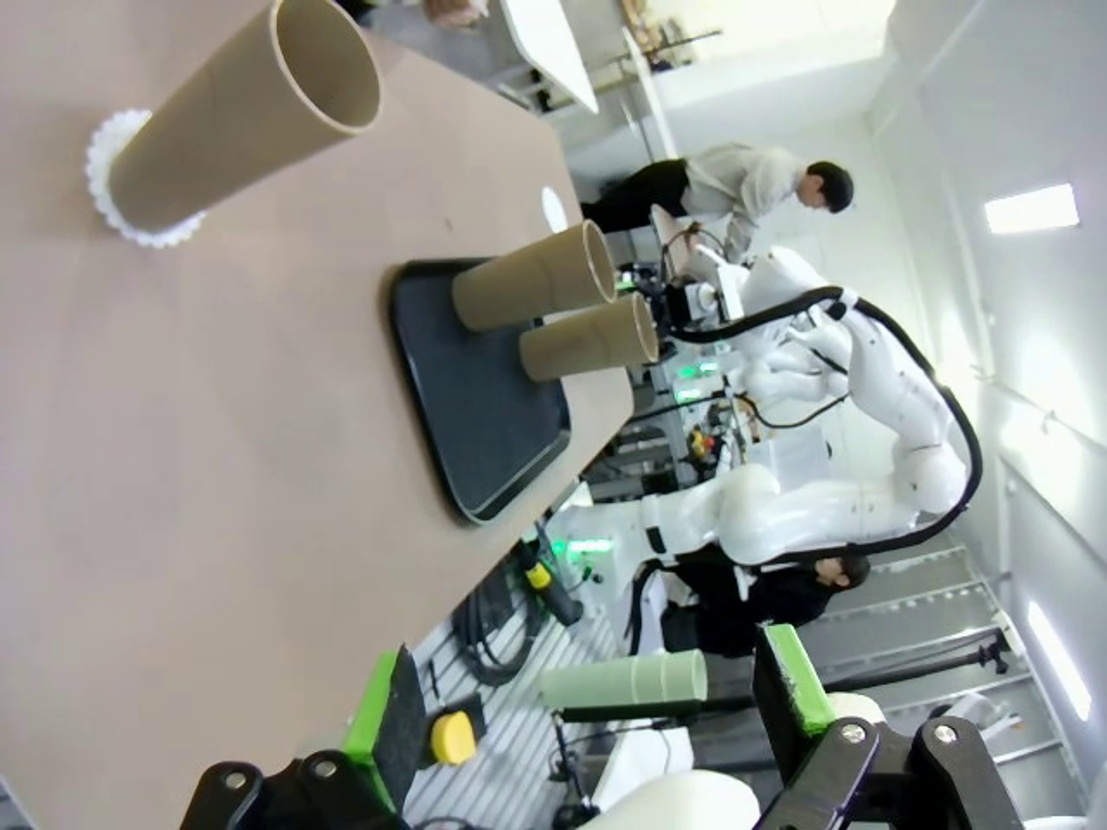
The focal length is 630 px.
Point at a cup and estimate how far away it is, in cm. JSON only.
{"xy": [563, 272], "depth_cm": 59.3}
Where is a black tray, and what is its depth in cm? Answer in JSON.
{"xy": [493, 424], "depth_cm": 68.0}
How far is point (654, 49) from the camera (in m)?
3.738
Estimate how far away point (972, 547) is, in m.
4.148
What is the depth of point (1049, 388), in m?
2.621
